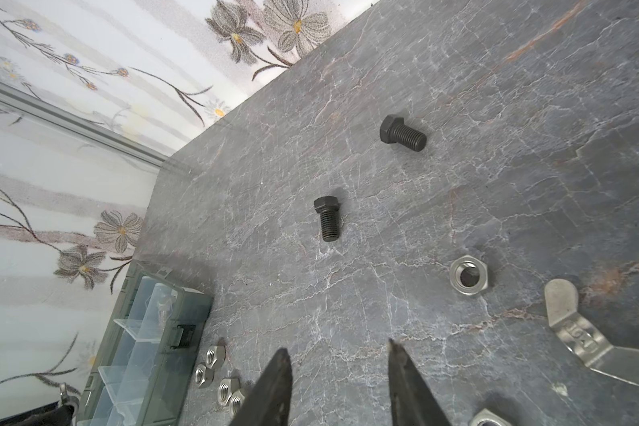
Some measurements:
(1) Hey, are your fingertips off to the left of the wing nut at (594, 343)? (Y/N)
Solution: Y.
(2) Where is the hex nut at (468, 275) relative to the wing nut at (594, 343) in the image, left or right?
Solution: left
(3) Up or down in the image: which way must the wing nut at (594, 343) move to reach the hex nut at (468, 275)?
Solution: up
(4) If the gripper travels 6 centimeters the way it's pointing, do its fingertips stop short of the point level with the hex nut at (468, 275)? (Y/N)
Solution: Y.
